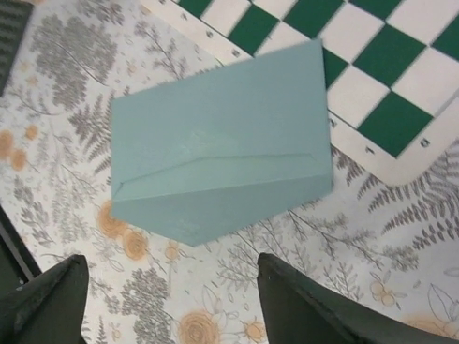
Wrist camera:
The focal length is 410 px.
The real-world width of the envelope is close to 15.1 cm.
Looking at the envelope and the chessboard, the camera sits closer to the chessboard.
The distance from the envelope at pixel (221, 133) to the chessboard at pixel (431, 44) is 16.9 cm.
